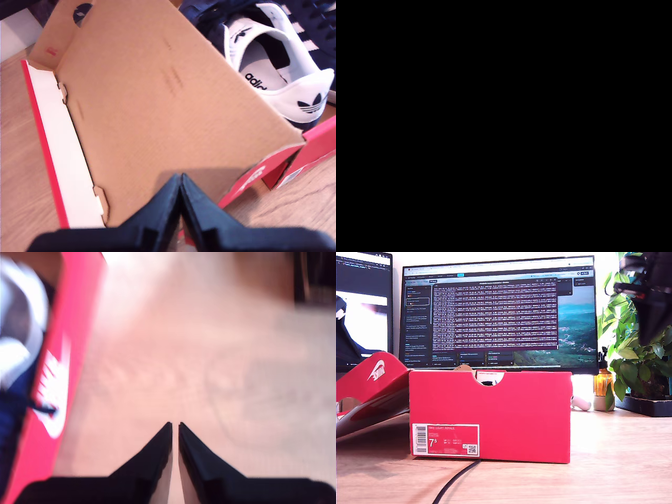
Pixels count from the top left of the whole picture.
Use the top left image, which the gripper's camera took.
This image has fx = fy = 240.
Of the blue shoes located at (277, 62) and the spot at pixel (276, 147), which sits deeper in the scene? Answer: the blue shoes located at (277, 62)
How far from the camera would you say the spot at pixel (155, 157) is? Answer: 219 mm
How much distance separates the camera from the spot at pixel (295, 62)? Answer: 240 mm
